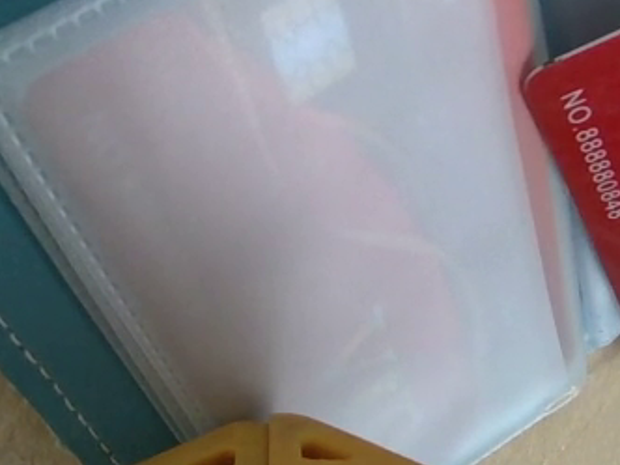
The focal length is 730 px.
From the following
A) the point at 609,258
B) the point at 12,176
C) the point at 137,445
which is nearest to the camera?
the point at 12,176

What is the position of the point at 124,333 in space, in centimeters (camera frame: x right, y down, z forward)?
(-2.0, 1.1, 7.7)

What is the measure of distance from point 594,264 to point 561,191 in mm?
21

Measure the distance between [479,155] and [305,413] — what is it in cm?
4.0

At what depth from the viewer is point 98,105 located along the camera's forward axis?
6.4 centimetres

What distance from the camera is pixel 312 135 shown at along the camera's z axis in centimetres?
7.7

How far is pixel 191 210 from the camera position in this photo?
0.242 feet

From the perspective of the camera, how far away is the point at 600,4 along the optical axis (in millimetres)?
95

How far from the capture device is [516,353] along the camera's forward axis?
114 mm

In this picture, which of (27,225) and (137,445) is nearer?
(27,225)

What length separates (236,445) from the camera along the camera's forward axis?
84mm

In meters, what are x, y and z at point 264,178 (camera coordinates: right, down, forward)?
(-0.005, -0.006, 0.077)

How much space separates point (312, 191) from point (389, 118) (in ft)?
0.039

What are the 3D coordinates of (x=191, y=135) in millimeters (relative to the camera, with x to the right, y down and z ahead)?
(-12, -10, 70)

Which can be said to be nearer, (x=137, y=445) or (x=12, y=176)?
(x=12, y=176)

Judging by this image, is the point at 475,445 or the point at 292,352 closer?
the point at 292,352

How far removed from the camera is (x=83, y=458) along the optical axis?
8.5 cm

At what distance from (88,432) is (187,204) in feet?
0.101

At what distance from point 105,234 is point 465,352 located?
0.059 meters

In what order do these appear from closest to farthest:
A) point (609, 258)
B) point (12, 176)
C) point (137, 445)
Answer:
point (12, 176) → point (137, 445) → point (609, 258)

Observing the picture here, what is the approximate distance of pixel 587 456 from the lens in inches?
6.28

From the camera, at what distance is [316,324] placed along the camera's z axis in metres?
0.090
